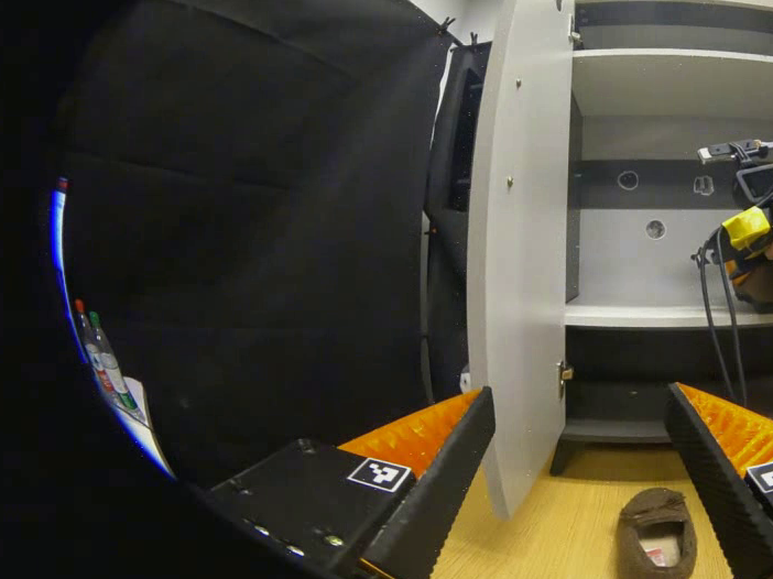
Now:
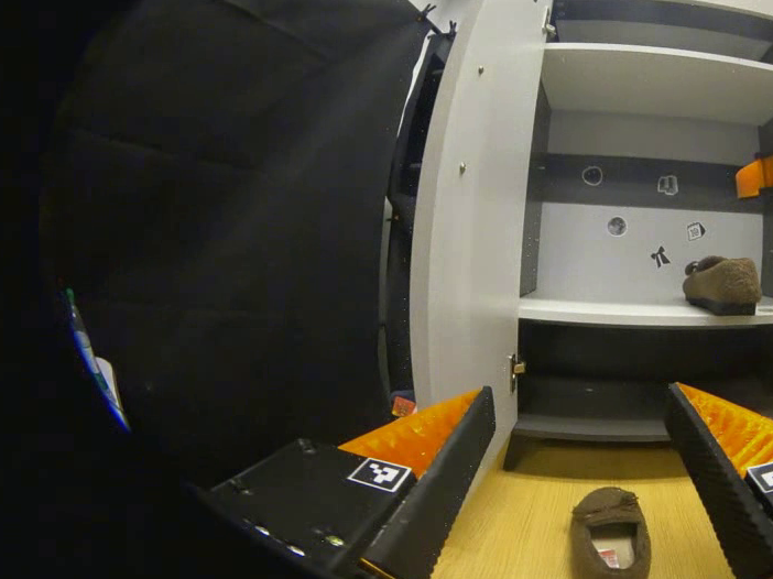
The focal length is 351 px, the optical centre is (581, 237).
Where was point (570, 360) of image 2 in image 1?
[618, 364]
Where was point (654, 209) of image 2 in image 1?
[691, 210]
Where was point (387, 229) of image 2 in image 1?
[425, 242]
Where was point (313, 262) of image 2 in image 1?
[353, 277]
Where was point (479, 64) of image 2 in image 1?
[516, 77]
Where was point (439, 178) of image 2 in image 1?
[490, 193]
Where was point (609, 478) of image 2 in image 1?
[655, 479]
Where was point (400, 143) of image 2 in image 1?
[435, 157]
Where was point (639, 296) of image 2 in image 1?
[681, 298]
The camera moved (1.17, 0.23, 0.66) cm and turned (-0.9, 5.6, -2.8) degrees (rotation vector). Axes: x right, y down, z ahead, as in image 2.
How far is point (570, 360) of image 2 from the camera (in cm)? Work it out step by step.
Match in image 1: (618, 364)
Lens distortion: too large to triangulate
Depth ≈ 70.5 cm
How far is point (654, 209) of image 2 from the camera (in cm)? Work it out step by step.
Match in image 1: (691, 210)
Lens distortion: small
Corrected for the turn = (691, 210) rotated by (0.9, -5.6, 2.8) degrees = (656, 210)
Disparity in x = 656 − 654 = 2 px, too small to triangulate
Depth ≈ 71.4 cm
